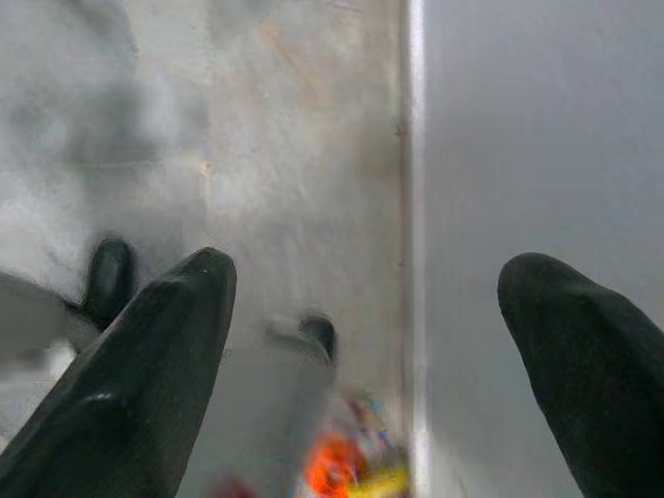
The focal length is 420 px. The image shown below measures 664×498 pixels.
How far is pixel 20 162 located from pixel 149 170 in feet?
0.653

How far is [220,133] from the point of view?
654mm

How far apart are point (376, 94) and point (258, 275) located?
33.4 centimetres

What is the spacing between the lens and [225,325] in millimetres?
96

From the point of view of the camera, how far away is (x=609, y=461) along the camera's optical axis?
6.6cm

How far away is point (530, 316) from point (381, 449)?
619 millimetres

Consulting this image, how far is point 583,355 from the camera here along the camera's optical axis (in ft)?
0.232

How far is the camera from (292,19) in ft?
2.170

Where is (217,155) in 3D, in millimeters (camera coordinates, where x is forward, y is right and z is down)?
(653, -175, -135)

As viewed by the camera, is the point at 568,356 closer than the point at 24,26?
Yes

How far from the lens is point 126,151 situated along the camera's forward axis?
0.650 metres

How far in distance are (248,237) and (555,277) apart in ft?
1.949

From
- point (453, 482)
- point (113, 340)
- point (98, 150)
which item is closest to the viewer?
point (113, 340)

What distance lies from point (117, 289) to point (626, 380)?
0.651 meters

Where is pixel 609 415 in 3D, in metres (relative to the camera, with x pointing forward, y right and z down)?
(0.065, 0.043, 0.027)

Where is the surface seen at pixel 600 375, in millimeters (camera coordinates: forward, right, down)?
(67, 43, 21)

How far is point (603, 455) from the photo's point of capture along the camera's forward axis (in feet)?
0.221

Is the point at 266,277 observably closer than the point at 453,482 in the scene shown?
No

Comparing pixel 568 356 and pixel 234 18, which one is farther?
pixel 234 18

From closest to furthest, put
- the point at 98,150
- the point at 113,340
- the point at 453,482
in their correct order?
1. the point at 113,340
2. the point at 453,482
3. the point at 98,150

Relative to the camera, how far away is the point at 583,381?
71 mm

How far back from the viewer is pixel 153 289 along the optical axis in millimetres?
75

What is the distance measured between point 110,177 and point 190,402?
0.669 meters
